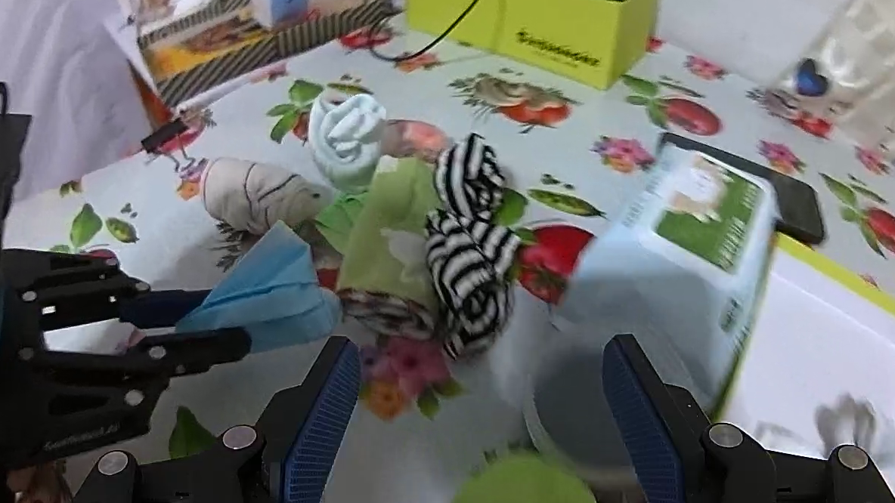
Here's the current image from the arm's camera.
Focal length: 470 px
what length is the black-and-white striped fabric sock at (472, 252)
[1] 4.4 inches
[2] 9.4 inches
1
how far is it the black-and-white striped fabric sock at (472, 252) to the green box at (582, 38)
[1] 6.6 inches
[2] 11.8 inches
2
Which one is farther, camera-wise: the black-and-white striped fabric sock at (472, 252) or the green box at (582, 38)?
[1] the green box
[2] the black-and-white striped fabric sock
1
